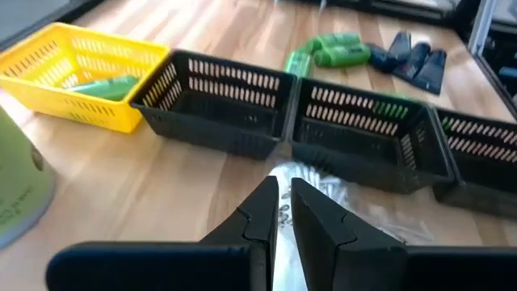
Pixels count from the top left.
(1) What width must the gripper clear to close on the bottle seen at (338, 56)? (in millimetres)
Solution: 31 millimetres.
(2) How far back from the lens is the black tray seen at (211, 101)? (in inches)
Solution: 13.1 inches.
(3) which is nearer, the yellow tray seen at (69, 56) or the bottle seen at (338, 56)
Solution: The yellow tray.
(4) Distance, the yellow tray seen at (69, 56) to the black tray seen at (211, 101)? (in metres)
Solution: 0.190 metres.
